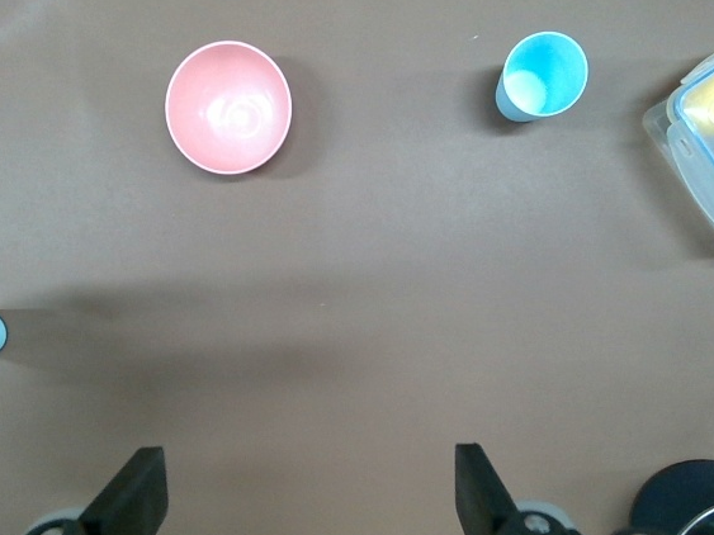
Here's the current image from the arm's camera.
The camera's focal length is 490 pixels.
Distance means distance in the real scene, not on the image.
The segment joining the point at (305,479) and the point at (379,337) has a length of 20.0 cm.
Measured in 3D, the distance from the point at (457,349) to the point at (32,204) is 53.2 cm.
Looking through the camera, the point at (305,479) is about 59.0 cm away.
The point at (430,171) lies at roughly 54.3 cm from the camera.
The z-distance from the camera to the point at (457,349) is 56.1 cm.
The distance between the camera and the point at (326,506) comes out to 59.2 cm.
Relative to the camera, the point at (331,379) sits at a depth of 57.5 cm.
